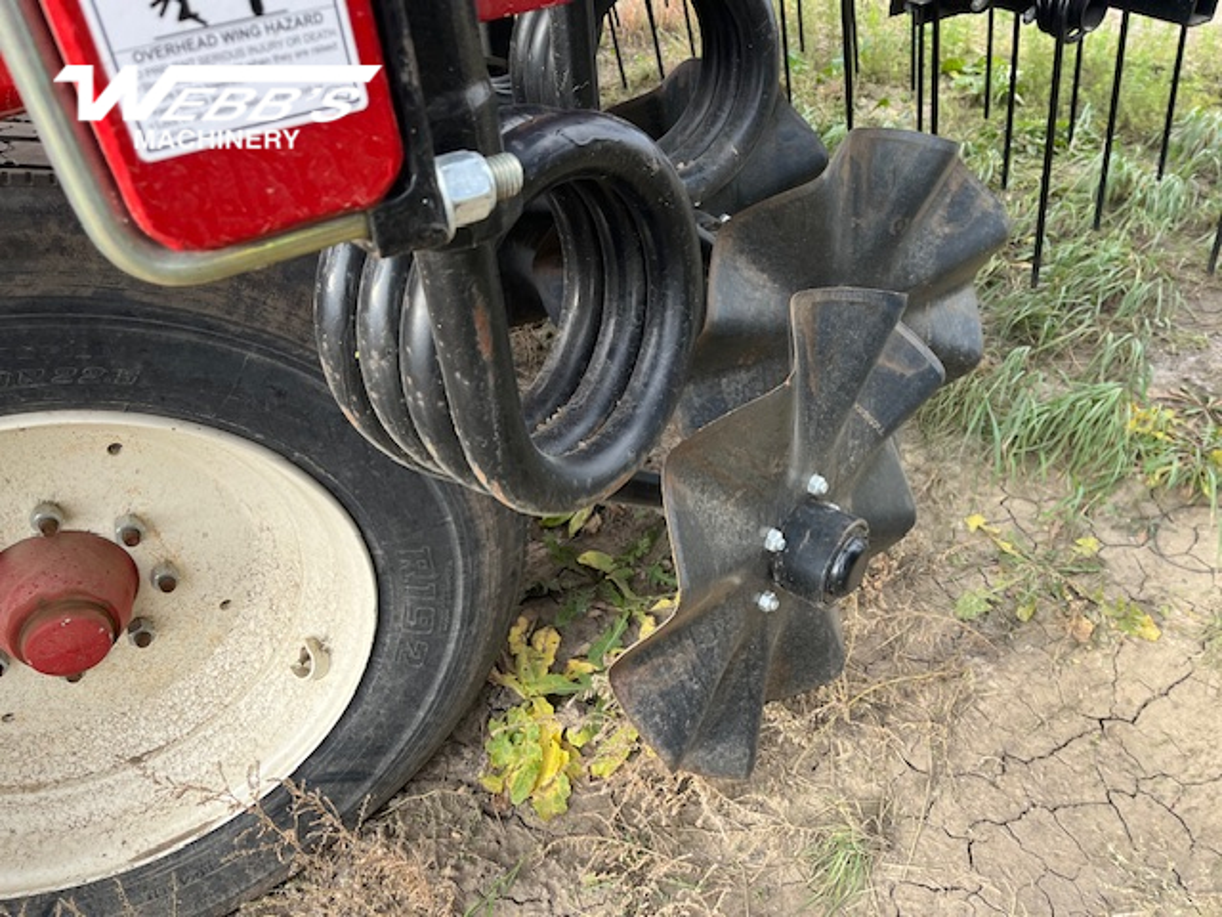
[INFO] approx. length of the notched disc blade @ 753,499 (m): 0.43
[INFO] grip width for the silver bolt @ 476,184 (m): 0.04
[INFO] the silver bolt @ 476,184 or the notched disc blade @ 753,499 in front: silver bolt
[INFO] distance from the silver bolt @ 476,184 to the notched disc blade @ 753,499 (m): 0.51
